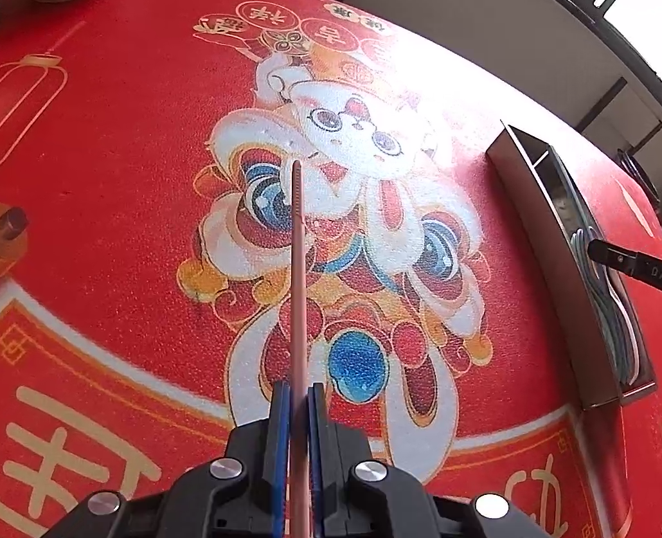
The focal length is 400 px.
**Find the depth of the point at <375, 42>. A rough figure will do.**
17 in

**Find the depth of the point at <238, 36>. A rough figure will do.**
13 in

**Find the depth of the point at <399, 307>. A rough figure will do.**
9 in

